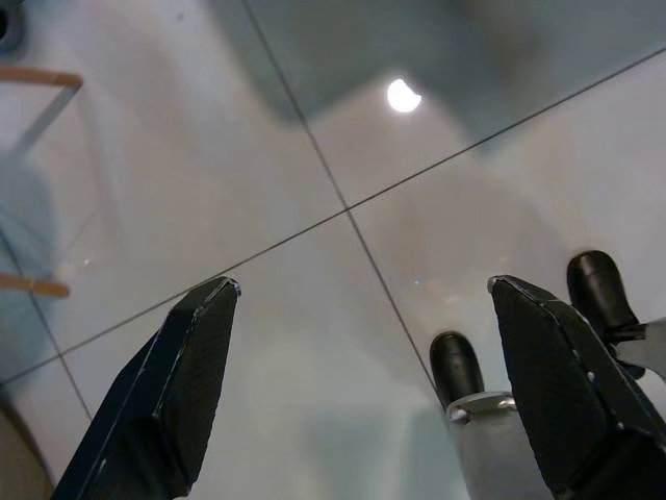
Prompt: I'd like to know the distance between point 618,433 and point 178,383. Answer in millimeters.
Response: That's roughly 71mm.

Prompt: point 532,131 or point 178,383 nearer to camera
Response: Should be point 178,383.

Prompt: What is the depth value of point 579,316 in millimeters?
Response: 85mm from the camera.

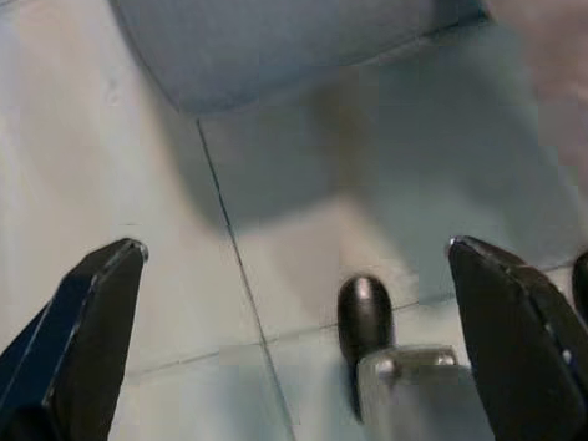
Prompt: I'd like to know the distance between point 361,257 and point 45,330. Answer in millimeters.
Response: That's roughly 617mm.

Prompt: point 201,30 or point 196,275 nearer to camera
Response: Should be point 201,30.

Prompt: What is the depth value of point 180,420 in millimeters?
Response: 718mm from the camera.

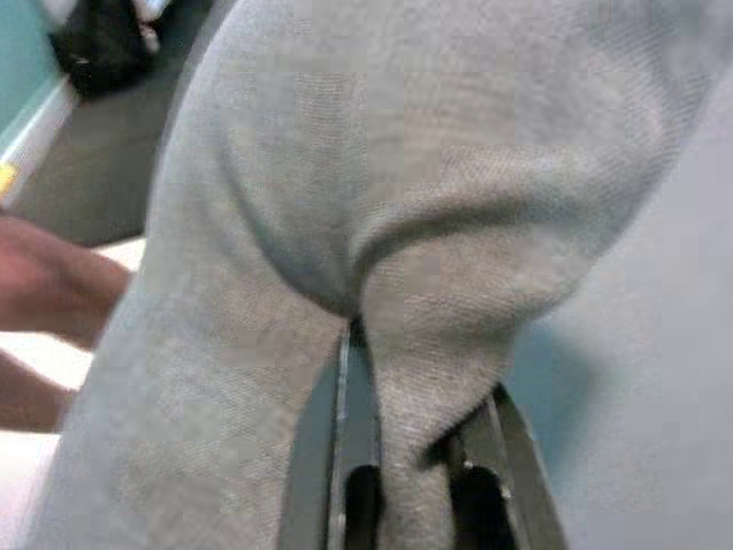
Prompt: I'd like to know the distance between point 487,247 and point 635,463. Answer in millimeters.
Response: That's roughly 175mm.

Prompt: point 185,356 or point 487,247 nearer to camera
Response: Should be point 487,247.

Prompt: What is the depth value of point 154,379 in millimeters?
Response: 114mm from the camera.

